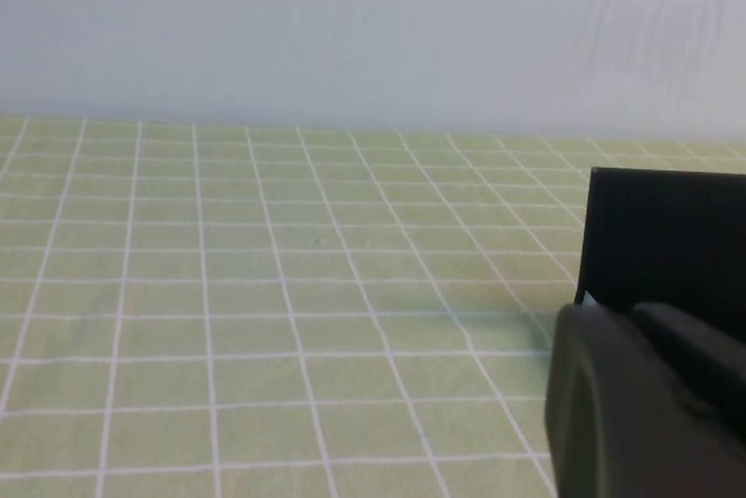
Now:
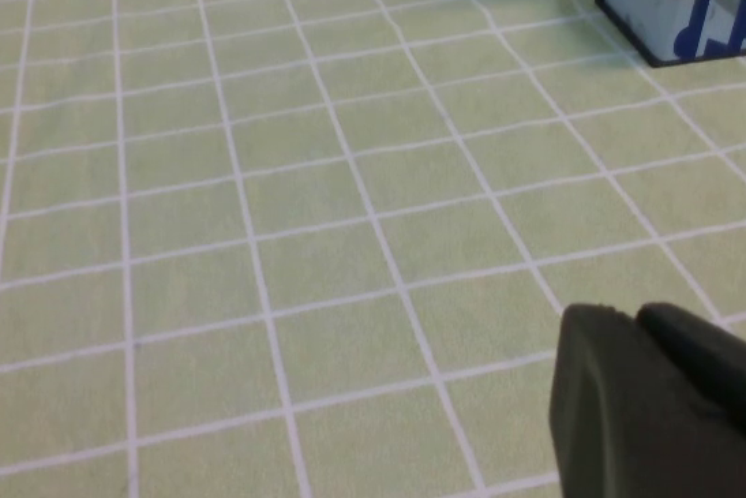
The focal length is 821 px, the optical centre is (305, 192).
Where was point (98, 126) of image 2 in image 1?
[90, 391]
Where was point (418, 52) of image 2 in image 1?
[400, 362]
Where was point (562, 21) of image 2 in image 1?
[534, 354]
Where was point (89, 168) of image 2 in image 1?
[73, 435]
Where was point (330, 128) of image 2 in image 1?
[311, 429]
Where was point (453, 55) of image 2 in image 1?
[433, 371]
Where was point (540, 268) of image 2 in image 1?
out of view
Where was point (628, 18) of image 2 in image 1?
hidden
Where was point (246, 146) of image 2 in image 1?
[228, 435]
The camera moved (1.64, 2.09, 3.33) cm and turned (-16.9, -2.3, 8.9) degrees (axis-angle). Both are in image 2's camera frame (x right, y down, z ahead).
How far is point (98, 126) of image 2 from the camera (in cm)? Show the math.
In image 1: (90, 391)
Lens distortion: small
With the camera's turn undone = (90, 391) rotated by (16.9, 2.3, -8.9) degrees = (145, 172)
Shift in x = 145 − 98 = 47 px
Pixels from centre = 145 − 305 = -160 px
Depth = (focal length × move right − pixels from centre × move ahead) / shift = (821 × 1.64 − (-160) × 3.33) / 47 = (1346.44 − (-532.8)) / 47 = 1879.24 / 47 = 40.0 cm
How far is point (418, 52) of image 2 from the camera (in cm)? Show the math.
In image 1: (400, 362)
Lens distortion: small
With the camera's turn undone = (400, 362) rotated by (16.9, 2.3, -8.9) degrees = (438, 99)
Shift in y = 99 − 52 = 47 px
Pixels from centre = 99 − 192 = -93 px
Depth = (focal length × move down − pixels from centre × move ahead) / shift = (821 × 2.09 − (-93) × 3.33) / 47 = (1715.89 − (-309.69)) / 47 = 2025.58 / 47 = 43.1 cm
